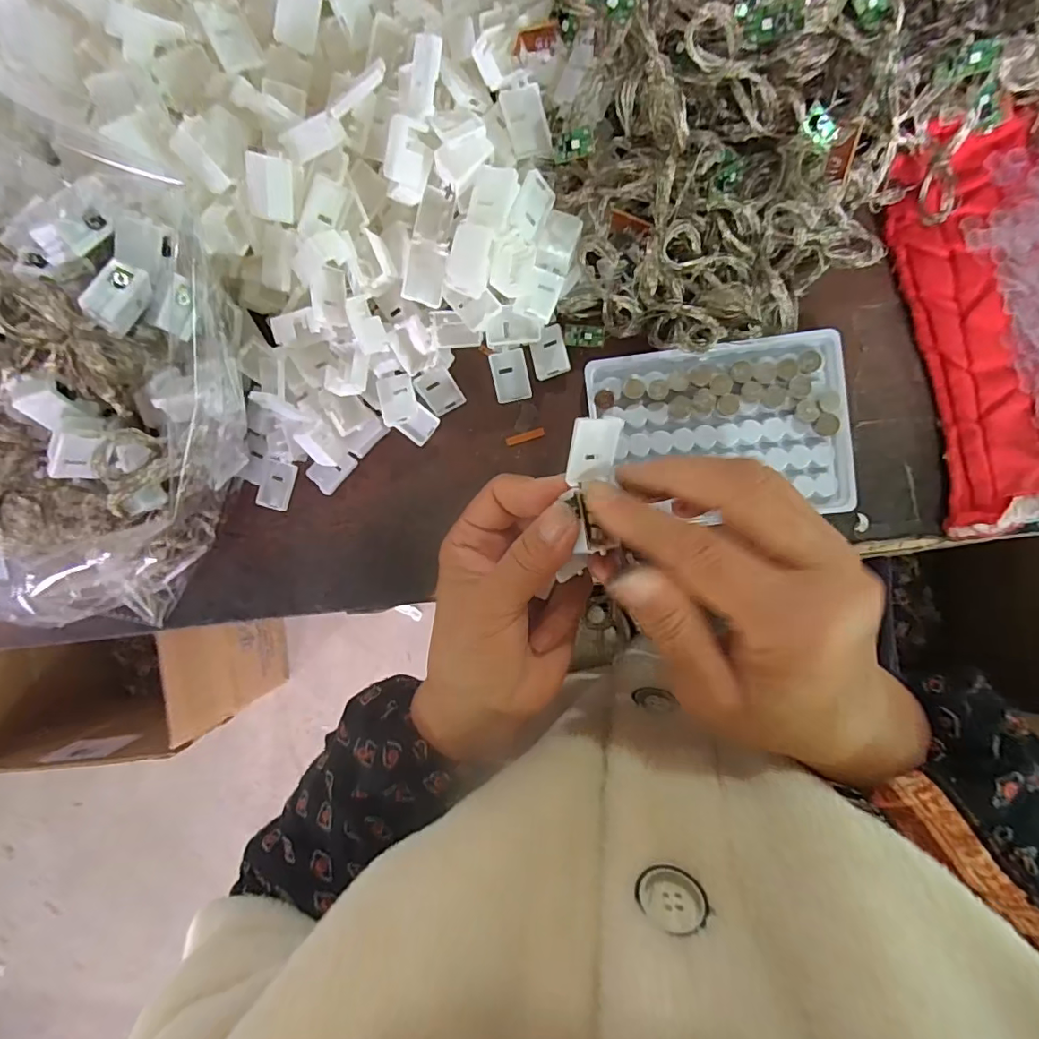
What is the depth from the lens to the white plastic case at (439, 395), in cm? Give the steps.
Opposite edges: (425, 371), (451, 411)
True span across the line of sight ≈ 2.7 cm
Span in pixels = √((451 - 425)² + (411 - 371)²) = 48 px
Focal length ≈ 520 px
Distance from the camera = focal length × true span / span in pixels = 520 × 2.7 / 48 = 29.2 cm
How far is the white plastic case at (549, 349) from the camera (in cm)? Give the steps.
Opposite edges: (545, 326), (558, 376)
True span across the line of sight ≈ 2.8 cm
Span in pixels = √((558 - 545)² + (376 - 326)²) = 52 px
Distance from the camera = focal length × true span / span in pixels = 520 × 2.8 / 52 = 28.0 cm
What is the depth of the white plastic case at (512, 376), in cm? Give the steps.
Opposite edges: (505, 349), (517, 402)
True span across the line of sight ≈ 3.0 cm
Span in pixels = √((517 - 505)² + (402 - 349)²) = 54 px
Distance from the camera = focal length × true span / span in pixels = 520 × 3.0 / 54 = 28.9 cm
